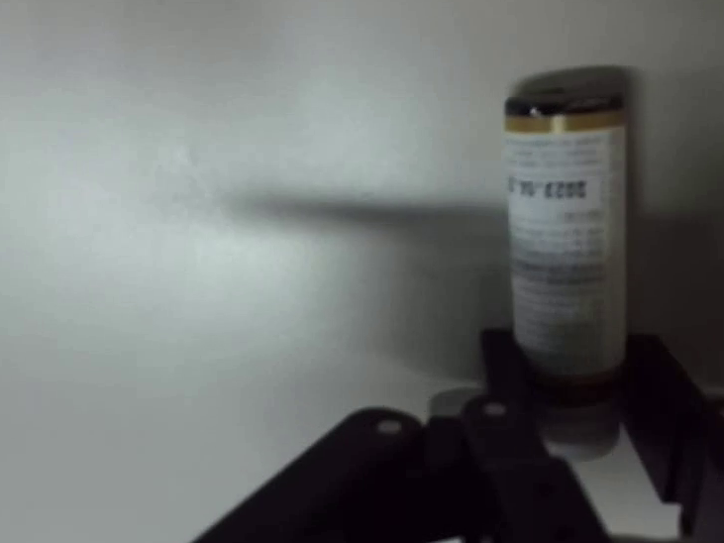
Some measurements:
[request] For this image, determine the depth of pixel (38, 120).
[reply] about 165 mm
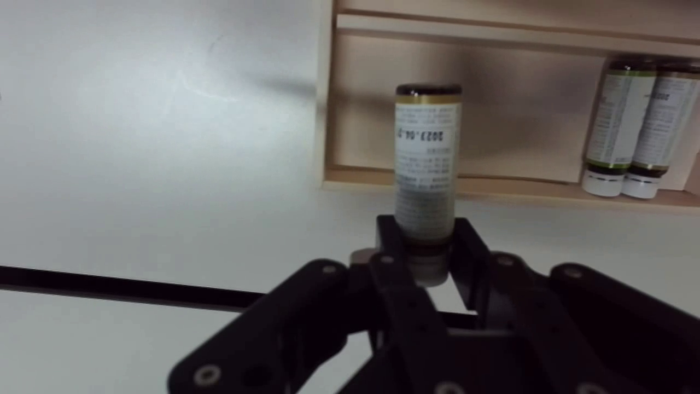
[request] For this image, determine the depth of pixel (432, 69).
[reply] about 239 mm
